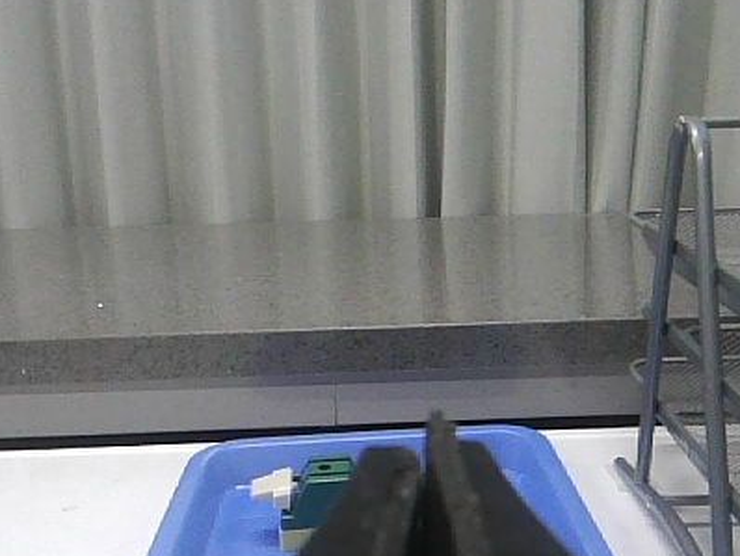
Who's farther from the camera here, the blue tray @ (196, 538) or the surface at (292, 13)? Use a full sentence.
Between the blue tray @ (196, 538) and the surface at (292, 13), the one lying at greater depth is the surface at (292, 13).
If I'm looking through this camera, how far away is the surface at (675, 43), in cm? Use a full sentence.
In camera coordinates, the surface at (675, 43) has a depth of 124.9cm.
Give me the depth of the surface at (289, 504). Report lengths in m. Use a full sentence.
The estimated depth of the surface at (289, 504) from the camera is 0.574m.
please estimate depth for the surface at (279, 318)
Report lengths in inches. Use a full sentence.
The distance between the lens and the surface at (279, 318) is 31.0in.
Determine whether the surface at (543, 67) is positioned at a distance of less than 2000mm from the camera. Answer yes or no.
Yes
